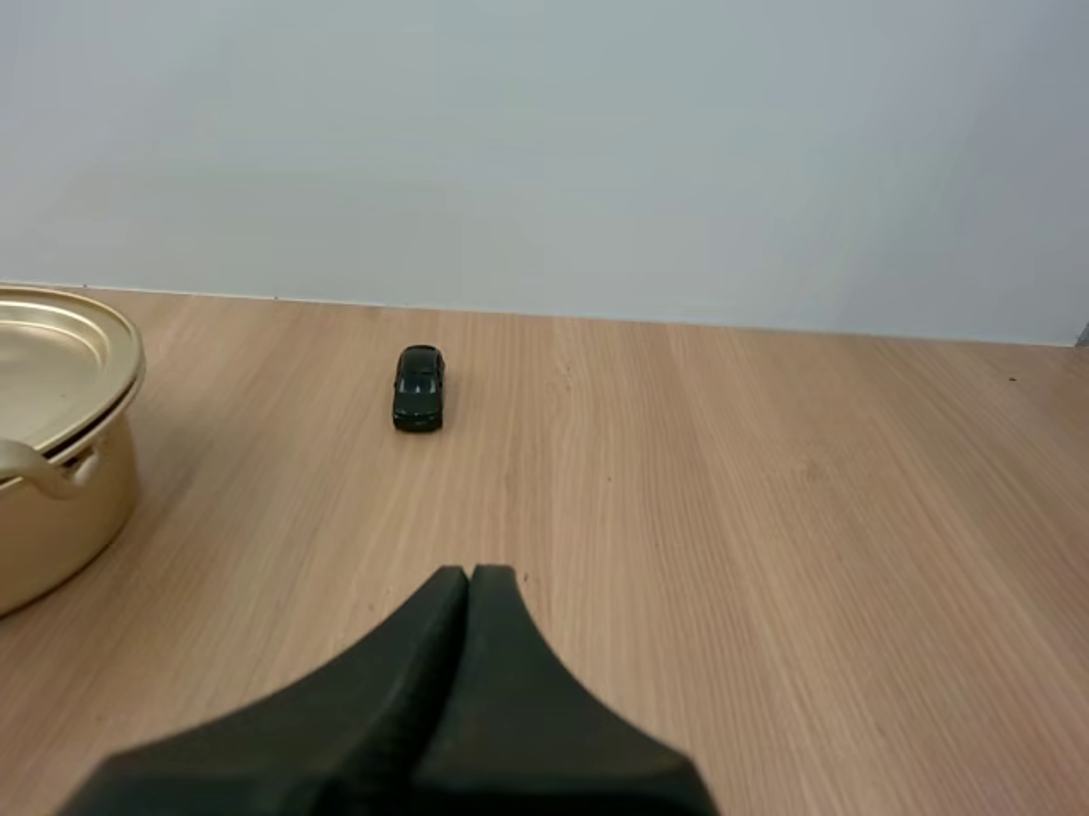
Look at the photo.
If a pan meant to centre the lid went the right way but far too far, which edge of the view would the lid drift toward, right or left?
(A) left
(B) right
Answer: B
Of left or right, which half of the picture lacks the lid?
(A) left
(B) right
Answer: B
